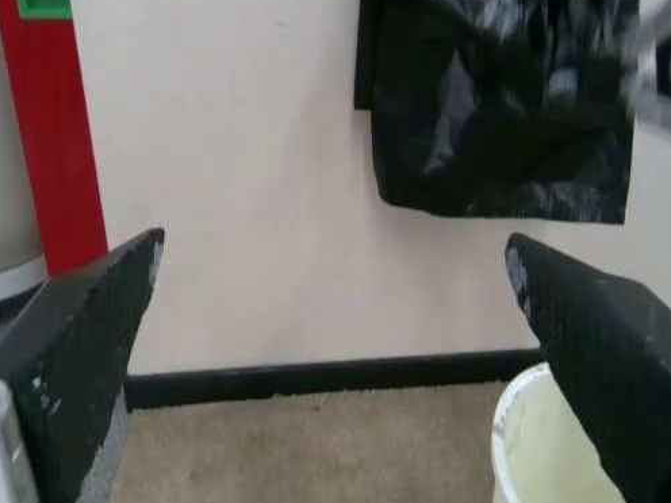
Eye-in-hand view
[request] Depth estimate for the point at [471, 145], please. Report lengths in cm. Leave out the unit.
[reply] 63.4
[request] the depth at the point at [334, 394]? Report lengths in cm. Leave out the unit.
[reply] 83.4
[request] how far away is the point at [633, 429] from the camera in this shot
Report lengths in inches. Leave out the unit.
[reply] 3.6
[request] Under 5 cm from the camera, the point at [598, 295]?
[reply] no
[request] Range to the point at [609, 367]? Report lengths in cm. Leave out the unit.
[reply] 9.5
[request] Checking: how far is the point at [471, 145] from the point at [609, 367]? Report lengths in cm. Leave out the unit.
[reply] 57.1
